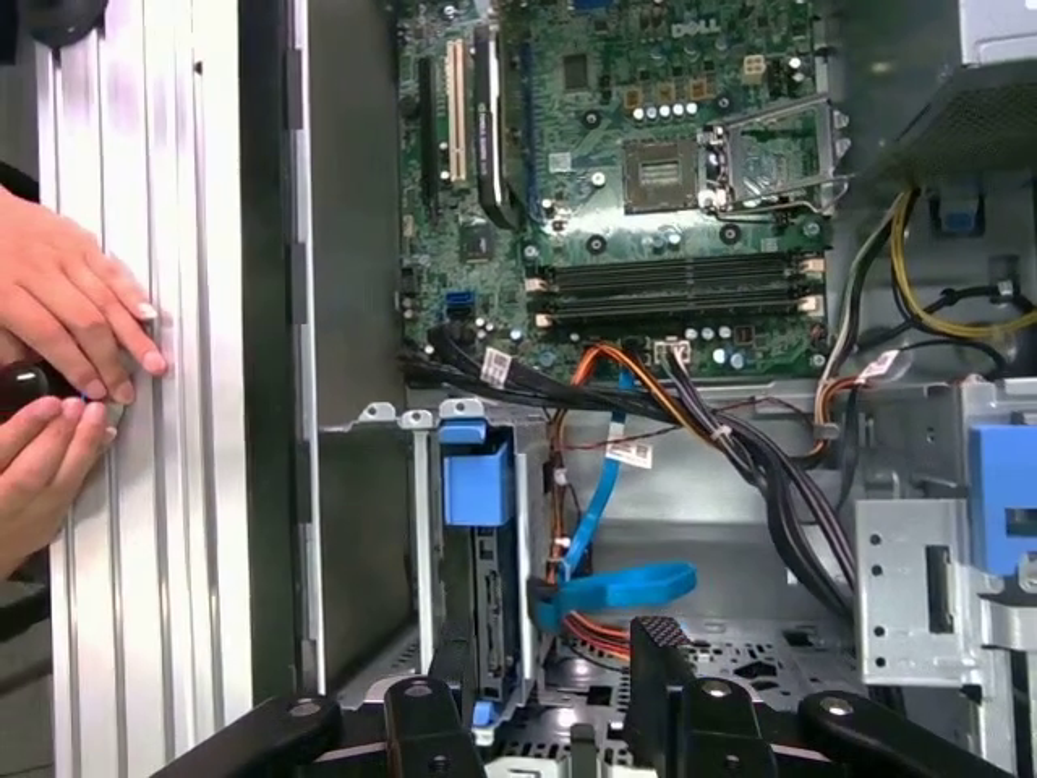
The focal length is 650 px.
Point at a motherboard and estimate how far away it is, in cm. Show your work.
Position in the image: (618, 166)
Endpoints: (402, 189), (836, 189)
Size in the image = 836 - 402 = 434 px
Actual size ≈ 24.9 cm
Distance = focal length * actual size / size in the image = 650 * 24.9 / 434 = 37.3 cm
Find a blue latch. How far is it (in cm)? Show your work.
Position in the image: (1002, 453)
Endpoints: (1002, 427), (1002, 574)
Size in the image = 574 - 427 = 147 px
Actual size ≈ 4.5 cm
Distance = focal length * actual size / size in the image = 650 * 4.5 / 147 = 19.9 cm
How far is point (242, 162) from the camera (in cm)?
24.8
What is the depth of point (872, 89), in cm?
29.4
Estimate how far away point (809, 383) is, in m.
0.358
